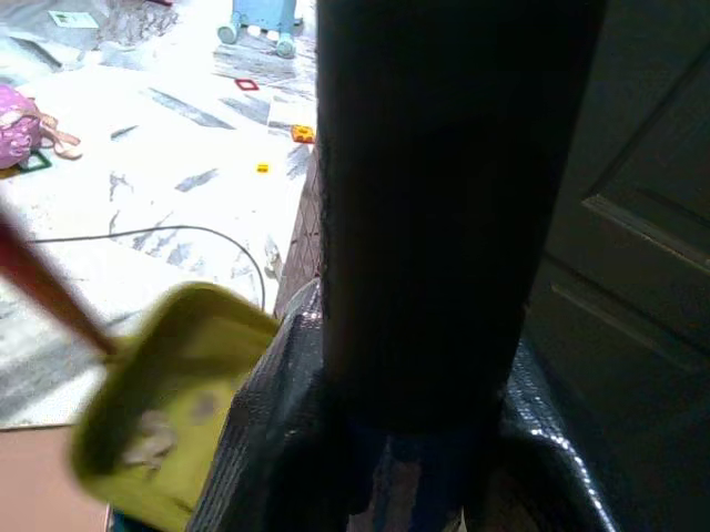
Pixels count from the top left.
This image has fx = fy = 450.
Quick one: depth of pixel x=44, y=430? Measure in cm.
Approx. 75.3 cm
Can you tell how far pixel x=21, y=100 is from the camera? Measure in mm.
Approx. 1103 mm
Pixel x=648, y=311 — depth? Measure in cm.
Approx. 49.3 cm
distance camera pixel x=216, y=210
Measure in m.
Approx. 1.186 m
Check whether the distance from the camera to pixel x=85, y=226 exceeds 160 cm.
No
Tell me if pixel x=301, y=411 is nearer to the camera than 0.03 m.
No
